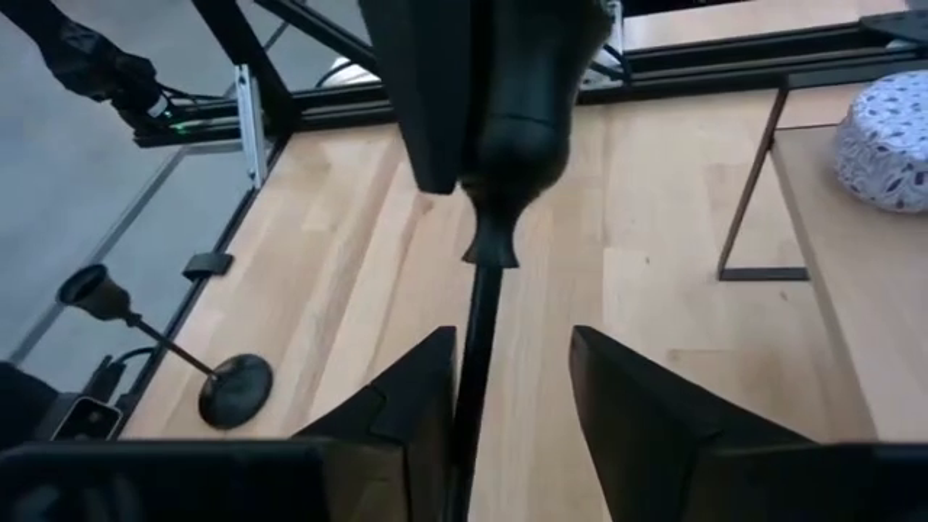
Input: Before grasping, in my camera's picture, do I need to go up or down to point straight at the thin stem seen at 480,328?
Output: up
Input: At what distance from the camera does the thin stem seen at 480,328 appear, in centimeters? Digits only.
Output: 9.0
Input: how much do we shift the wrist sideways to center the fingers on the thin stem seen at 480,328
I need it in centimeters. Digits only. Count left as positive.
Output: 0.8
